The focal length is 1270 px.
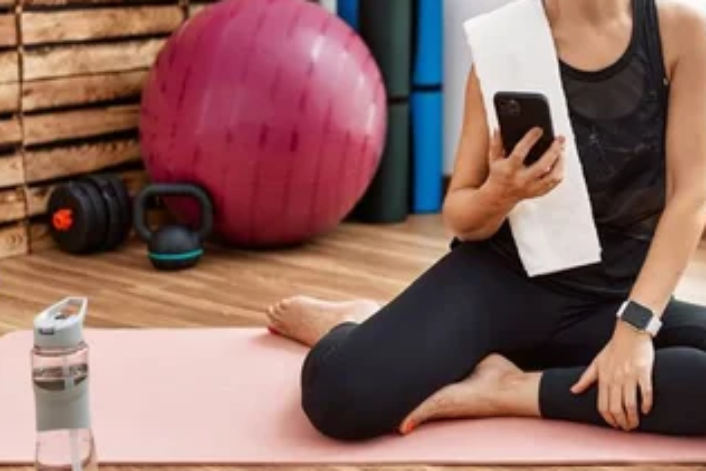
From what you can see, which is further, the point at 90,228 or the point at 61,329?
the point at 90,228

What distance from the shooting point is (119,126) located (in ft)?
12.1

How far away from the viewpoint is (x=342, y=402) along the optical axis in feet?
6.55

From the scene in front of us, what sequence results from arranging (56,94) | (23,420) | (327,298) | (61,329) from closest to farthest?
(61,329) < (23,420) < (327,298) < (56,94)

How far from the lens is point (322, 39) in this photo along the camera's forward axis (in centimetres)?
331

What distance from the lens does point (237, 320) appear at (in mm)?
2805

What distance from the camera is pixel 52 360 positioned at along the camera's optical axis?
6.01 feet

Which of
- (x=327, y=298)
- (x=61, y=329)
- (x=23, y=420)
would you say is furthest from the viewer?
(x=327, y=298)

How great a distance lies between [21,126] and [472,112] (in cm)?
172

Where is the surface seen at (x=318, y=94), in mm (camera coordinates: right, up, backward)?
(-87, 356, -3212)

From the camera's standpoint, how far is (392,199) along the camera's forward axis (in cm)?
376

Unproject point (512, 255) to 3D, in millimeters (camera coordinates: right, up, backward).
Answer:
(267, -34, -2111)

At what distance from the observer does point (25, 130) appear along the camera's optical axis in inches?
135

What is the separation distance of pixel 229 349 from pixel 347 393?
0.61 m

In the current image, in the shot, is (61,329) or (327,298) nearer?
(61,329)

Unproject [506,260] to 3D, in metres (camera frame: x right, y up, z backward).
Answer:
(0.26, -0.04, -2.12)

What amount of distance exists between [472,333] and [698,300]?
3.29ft

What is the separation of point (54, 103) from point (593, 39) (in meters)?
1.89

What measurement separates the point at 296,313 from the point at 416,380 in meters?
0.57

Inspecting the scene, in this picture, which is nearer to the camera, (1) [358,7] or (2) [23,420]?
(2) [23,420]

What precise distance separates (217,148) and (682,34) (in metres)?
1.51

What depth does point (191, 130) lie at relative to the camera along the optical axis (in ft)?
10.7

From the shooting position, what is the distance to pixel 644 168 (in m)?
2.04
